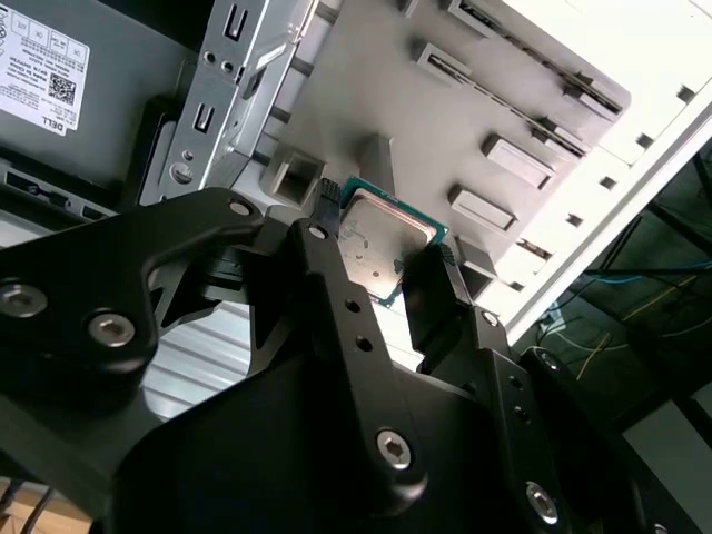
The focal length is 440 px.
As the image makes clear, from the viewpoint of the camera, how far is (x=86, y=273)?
7.0cm

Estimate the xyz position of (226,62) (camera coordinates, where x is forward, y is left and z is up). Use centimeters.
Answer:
(16.3, 4.8, 7.5)

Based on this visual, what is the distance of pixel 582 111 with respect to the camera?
1.080 ft

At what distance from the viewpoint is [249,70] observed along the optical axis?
176 mm

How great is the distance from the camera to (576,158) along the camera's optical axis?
1.064 ft

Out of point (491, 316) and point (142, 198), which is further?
point (142, 198)

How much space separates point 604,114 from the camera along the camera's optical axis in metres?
0.31

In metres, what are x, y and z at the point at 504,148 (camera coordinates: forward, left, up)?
(0.336, -0.115, 0.089)

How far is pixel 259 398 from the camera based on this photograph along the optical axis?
0.228ft

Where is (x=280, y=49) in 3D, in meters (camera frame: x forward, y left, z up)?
(0.229, 0.039, 0.113)

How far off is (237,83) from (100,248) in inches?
4.42

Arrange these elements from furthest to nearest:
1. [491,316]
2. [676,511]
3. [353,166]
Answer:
1. [353,166]
2. [491,316]
3. [676,511]

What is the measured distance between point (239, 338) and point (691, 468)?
171.6cm

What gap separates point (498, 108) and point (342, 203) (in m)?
0.24

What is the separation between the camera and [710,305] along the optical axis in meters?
1.44

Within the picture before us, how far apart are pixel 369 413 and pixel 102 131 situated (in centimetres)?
18.7

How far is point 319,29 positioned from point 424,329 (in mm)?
261

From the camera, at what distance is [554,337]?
1510mm

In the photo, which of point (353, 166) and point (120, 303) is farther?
point (353, 166)

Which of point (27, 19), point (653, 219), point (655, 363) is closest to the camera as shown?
point (27, 19)

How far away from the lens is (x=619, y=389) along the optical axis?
5.385 feet

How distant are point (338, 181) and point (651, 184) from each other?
0.855 feet

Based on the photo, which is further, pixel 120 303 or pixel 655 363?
pixel 655 363
